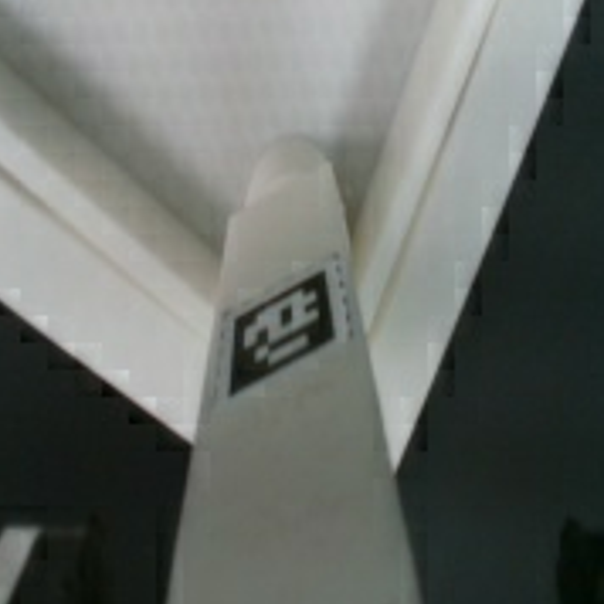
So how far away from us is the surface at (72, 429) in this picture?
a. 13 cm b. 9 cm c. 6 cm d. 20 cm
d. 20 cm

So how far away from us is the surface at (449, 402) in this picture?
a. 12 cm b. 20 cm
b. 20 cm

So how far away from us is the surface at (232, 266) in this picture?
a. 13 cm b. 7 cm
a. 13 cm

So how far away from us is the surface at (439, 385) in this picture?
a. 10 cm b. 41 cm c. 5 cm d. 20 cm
d. 20 cm

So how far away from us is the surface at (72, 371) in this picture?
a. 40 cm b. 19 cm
b. 19 cm

